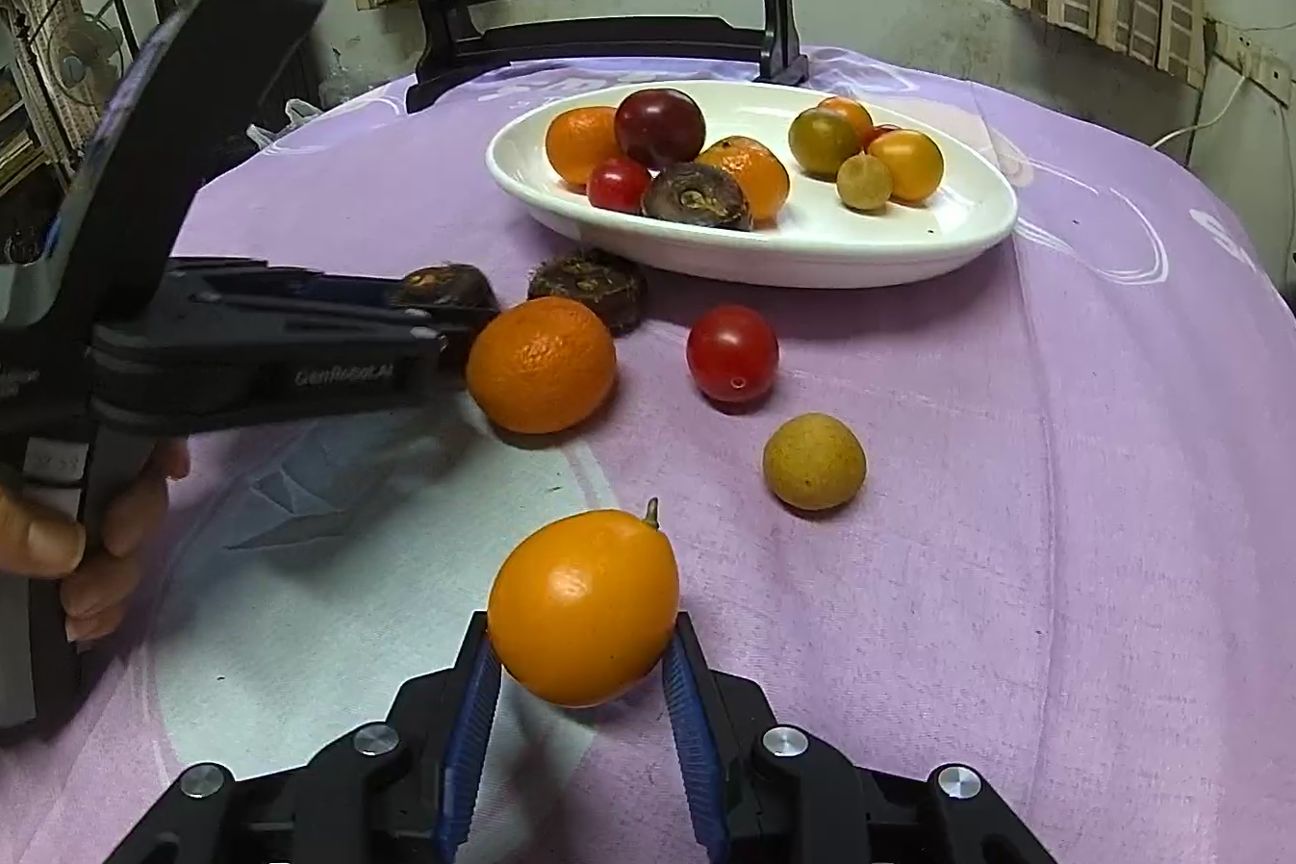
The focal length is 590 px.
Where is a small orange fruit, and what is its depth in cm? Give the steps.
Location: (544, 364)
Opposite edges: (481, 407), (605, 325)
Span in pixels = sqrt((605 - 481)**2 + (407 - 325)**2) = 149 px
Physical span ~ 4.3 cm
Depth = focal length * physical span / span in pixels = 590 * 4.3 / 149 = 17.0 cm
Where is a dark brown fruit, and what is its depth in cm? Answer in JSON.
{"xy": [704, 194], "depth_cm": 19.1}
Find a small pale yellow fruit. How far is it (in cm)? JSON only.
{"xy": [811, 460], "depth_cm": 14.0}
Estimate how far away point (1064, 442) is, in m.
0.15
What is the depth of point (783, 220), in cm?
23.2
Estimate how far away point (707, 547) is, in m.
0.15
